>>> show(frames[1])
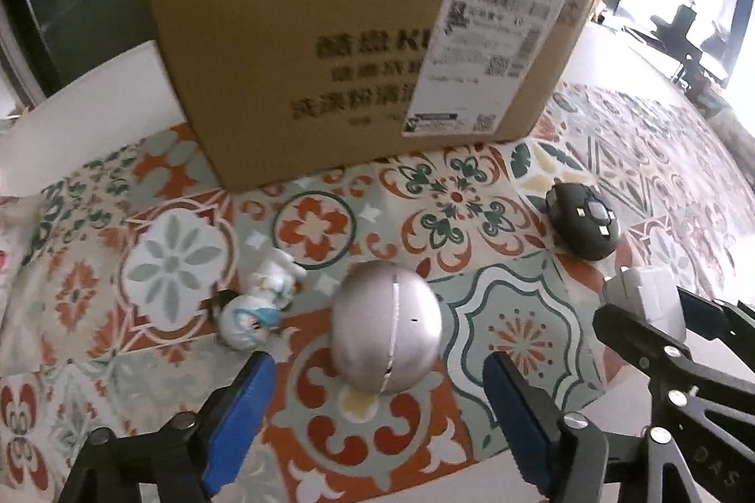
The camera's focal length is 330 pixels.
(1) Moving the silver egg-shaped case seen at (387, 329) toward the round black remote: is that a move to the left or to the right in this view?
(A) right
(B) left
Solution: A
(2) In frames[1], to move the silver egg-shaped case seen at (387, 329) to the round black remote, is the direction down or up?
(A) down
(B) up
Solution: B
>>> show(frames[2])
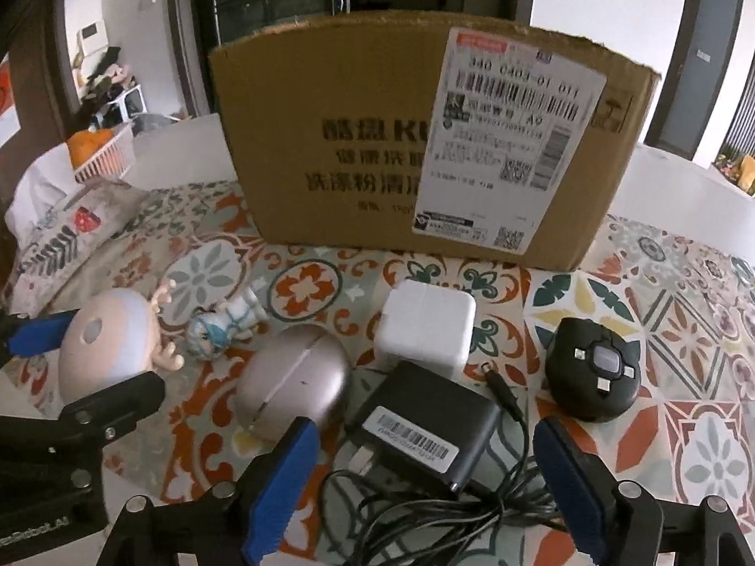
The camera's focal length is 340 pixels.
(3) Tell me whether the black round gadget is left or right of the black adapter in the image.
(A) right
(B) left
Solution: A
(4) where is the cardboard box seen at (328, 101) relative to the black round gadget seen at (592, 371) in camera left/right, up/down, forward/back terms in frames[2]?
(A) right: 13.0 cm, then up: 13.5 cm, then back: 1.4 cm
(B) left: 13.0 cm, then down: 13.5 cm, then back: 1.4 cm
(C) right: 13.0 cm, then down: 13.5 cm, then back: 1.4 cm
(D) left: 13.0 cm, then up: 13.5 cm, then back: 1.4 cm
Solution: D
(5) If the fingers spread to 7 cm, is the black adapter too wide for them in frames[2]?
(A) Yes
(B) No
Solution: B
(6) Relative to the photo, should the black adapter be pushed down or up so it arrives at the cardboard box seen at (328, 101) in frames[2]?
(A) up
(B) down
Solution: A
